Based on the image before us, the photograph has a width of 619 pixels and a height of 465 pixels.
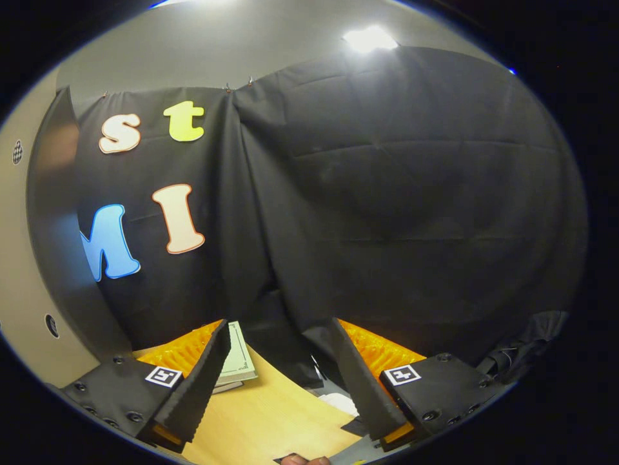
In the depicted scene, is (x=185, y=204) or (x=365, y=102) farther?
(x=185, y=204)

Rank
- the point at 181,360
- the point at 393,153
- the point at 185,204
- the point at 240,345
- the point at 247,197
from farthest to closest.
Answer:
the point at 247,197
the point at 185,204
the point at 393,153
the point at 240,345
the point at 181,360

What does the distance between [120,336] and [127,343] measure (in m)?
0.047

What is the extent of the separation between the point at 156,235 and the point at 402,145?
944 mm

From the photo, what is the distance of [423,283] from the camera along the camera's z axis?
1.924 feet

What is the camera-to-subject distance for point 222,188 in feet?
2.800

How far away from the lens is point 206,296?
2.587 feet

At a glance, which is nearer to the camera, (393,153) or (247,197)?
(393,153)

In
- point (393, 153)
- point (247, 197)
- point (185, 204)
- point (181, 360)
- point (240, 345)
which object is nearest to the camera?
point (181, 360)

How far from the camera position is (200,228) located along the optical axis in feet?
2.596

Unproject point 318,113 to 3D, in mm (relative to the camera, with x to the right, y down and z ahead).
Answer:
(54, -508, 667)

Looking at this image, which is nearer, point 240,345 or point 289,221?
point 240,345

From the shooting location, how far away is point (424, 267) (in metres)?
0.581

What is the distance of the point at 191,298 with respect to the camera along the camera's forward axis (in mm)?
731

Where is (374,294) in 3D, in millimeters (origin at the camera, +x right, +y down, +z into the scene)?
(238, 247, 683)

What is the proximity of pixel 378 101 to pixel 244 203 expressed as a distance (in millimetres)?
727

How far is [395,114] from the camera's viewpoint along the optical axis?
52.7 cm

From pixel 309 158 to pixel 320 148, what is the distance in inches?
2.46

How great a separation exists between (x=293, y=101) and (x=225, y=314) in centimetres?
114.9

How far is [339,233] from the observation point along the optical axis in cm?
72.5

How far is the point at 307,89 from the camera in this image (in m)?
0.669

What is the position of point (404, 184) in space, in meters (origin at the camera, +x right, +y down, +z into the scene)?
(0.295, -0.165, 0.571)

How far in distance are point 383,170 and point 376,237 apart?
0.245 meters
